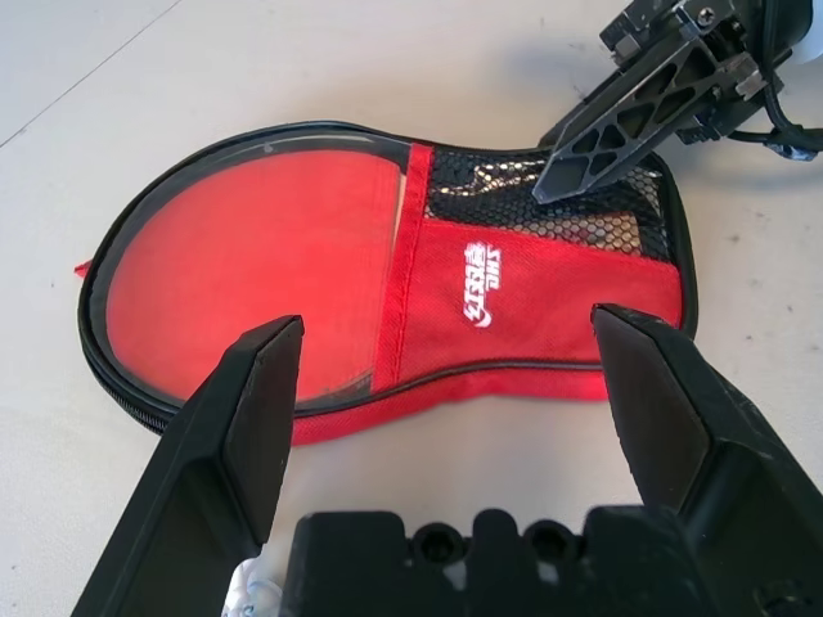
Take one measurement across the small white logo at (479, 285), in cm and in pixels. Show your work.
Real span ≈ 1.5 cm
Endpoints: (466, 285), (500, 285)
Apparent span = 500 − 466 = 34 px
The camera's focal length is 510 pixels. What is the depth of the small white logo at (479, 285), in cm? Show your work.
Distance = focal length × real span ÷ apparent span = 510 × 1.5 ÷ 34 = 22.5 cm
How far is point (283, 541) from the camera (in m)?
0.186
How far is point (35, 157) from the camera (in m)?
0.337
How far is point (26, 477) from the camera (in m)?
0.210
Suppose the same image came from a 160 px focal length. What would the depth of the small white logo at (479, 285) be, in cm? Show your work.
Distance = focal length × real span ÷ apparent span = 160 × 1.5 ÷ 34 = 7.1 cm
